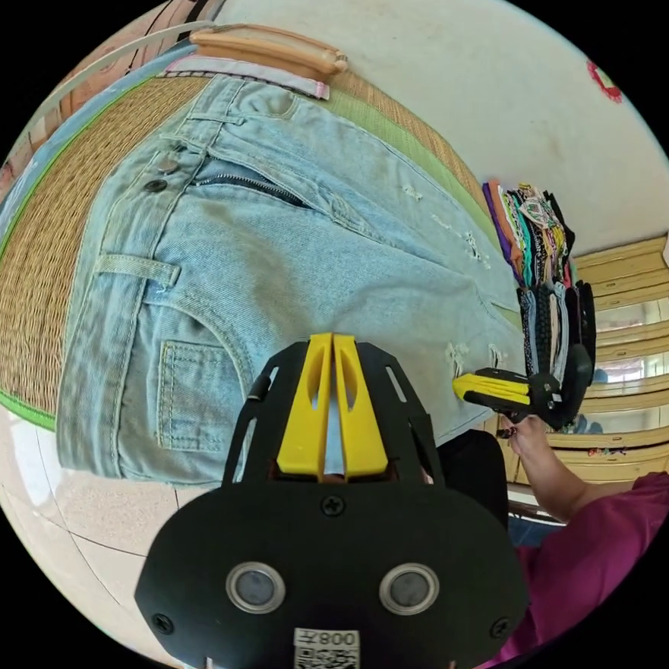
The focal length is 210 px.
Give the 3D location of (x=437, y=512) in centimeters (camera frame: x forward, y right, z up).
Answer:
(4.1, 2.8, -4.8)

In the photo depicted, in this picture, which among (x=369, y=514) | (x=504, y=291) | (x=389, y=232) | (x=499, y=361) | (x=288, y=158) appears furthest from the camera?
(x=504, y=291)

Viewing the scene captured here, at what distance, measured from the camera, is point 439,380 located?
36.9 centimetres

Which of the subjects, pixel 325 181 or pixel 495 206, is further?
pixel 495 206

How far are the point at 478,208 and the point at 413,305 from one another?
931mm

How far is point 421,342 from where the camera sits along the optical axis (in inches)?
13.90

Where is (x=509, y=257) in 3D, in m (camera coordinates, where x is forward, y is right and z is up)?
(0.879, 0.937, 0.427)

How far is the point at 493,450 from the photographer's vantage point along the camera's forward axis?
0.447 m

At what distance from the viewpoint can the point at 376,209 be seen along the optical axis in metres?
0.331

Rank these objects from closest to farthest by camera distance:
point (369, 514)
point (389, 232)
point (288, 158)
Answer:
point (369, 514), point (288, 158), point (389, 232)

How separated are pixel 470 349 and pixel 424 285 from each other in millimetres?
237

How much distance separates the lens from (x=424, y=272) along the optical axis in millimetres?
350

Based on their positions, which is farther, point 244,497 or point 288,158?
point 288,158

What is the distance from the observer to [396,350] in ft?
1.033

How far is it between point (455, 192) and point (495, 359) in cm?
64.5

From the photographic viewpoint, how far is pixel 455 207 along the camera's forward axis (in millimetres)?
583

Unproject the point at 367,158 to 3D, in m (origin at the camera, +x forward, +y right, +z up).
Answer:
(0.366, 0.071, 0.376)

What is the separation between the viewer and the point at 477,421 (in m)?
0.455

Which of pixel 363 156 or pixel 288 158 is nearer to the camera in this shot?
pixel 288 158

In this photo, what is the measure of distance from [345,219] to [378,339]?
17.6cm

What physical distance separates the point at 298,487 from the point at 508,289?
45.61 inches

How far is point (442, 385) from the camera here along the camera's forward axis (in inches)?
14.68

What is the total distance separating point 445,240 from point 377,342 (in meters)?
0.398
